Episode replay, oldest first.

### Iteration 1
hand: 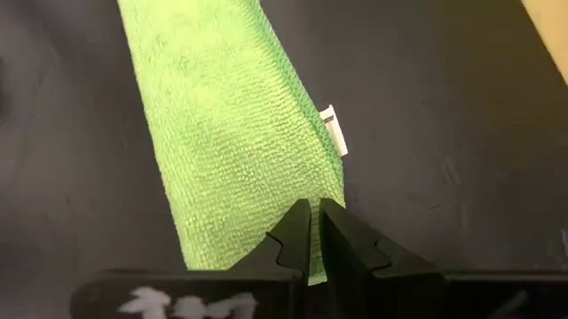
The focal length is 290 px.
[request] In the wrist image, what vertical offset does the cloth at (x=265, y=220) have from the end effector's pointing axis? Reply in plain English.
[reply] From the hand camera's perspective, the cloth at (x=265, y=220) is offset from the gripper centerline by 0.006 m down.

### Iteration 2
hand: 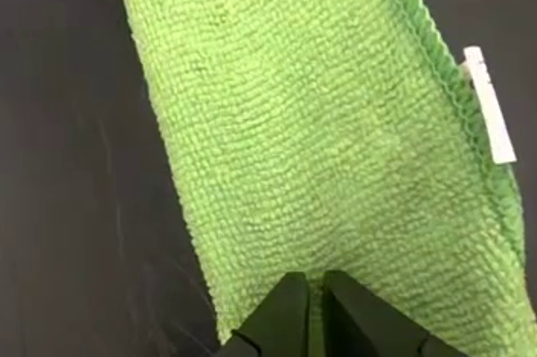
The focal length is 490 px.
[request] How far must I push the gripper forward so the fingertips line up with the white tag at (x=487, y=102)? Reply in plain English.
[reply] The white tag at (x=487, y=102) lies ahead of the gripper tips, along the gripper axis, by 0.013 m.
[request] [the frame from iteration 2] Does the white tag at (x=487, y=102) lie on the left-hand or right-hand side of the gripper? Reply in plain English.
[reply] The lateral correction needed for the white tag at (x=487, y=102) is to the right.
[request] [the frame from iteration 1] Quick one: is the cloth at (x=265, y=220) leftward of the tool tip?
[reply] Yes.
